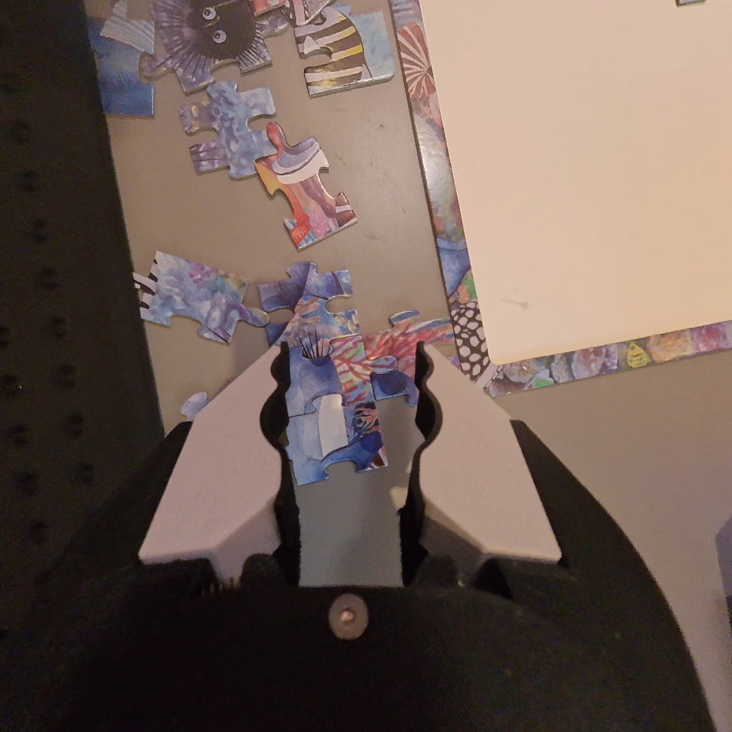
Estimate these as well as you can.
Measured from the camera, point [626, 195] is 19 cm away.
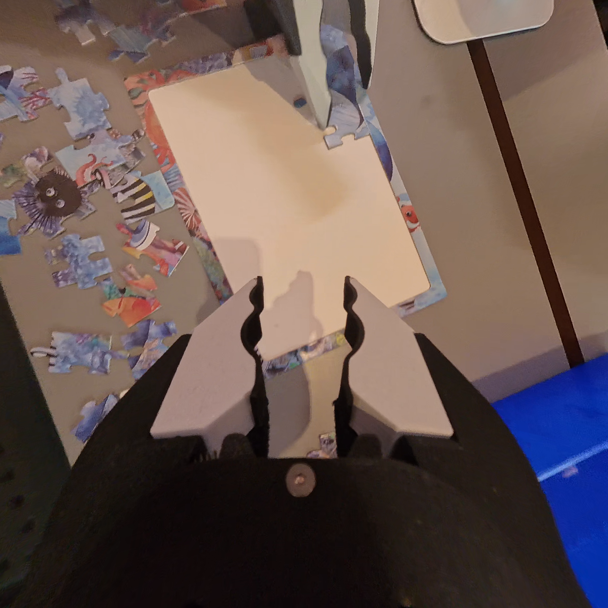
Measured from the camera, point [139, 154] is 23 cm away.
